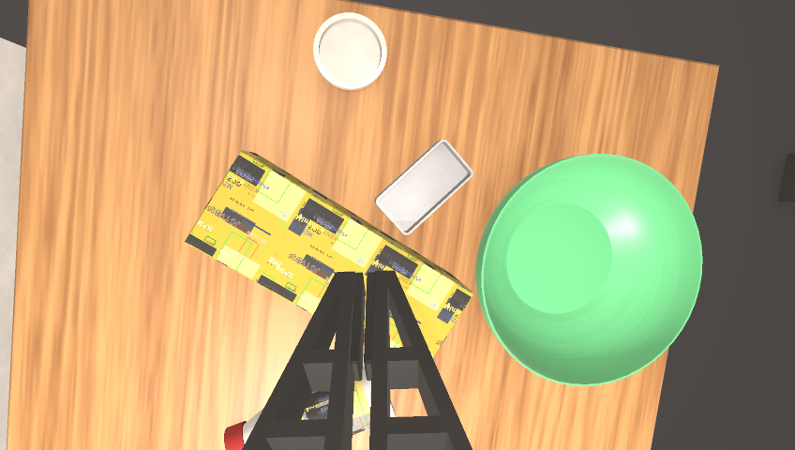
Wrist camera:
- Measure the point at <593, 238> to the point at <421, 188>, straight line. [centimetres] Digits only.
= 15
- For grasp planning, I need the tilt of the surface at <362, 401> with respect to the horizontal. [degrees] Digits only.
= 21
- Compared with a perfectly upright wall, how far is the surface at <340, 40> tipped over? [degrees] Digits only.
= 90
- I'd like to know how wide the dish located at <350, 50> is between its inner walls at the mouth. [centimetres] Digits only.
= 5
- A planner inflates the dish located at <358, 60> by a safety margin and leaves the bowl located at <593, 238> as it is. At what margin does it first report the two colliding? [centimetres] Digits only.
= 13
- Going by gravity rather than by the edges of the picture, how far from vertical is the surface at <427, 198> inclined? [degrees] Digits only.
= 90
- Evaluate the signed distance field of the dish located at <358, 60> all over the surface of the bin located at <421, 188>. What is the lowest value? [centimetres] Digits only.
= 6
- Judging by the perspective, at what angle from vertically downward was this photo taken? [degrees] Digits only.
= 10
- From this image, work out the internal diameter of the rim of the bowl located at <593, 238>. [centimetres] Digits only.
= 16
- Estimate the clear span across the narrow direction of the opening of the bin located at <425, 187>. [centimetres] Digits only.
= 3
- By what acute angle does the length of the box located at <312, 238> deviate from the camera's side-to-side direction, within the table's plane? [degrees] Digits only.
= 33
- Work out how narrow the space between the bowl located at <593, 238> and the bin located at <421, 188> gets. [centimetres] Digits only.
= 3
